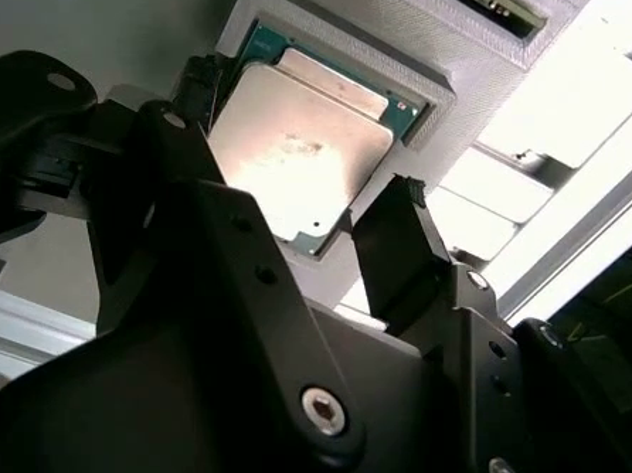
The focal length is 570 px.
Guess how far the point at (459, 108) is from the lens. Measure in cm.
Roughly 15.4 cm

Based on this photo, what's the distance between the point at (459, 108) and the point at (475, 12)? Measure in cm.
Roughly 3.8 cm

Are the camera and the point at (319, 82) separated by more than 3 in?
Yes

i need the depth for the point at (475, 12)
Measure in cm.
Roughly 11.8 cm

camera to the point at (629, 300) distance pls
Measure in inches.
Roughly 51.9 in

